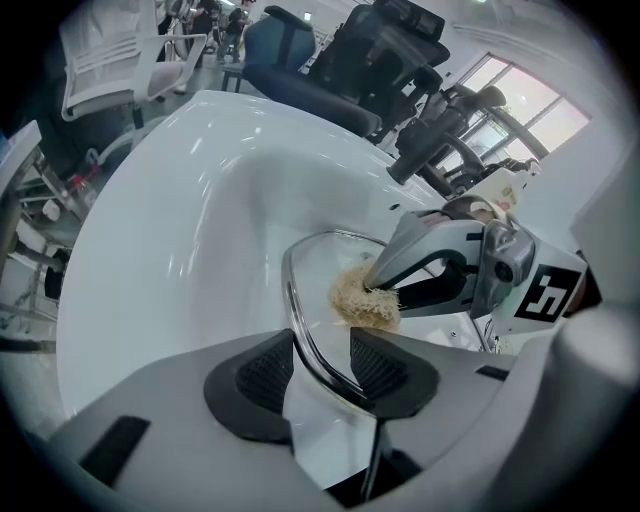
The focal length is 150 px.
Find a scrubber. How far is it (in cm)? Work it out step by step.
Pixel: (362, 299)
Edge pixels: (343, 318), (384, 291)
Size in pixels = √((384 − 343)² + (318 − 291)²) = 49 px
Real size ≈ 4.4 cm
Distance = focal length × real size ÷ size in pixels = 150 × 4.4 ÷ 49 = 13.5 cm
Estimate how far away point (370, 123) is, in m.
0.331
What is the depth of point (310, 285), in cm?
21.3
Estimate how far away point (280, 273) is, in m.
0.196
